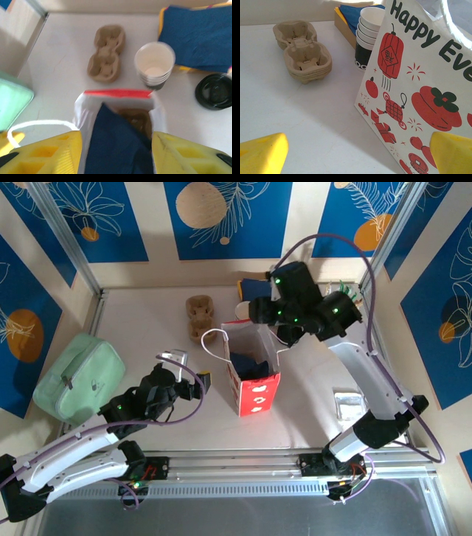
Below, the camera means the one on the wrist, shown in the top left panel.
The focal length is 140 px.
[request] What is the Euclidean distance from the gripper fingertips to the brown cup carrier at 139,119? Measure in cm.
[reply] 36
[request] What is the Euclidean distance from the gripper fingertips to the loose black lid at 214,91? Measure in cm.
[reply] 38
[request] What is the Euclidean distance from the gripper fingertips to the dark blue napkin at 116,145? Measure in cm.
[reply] 22
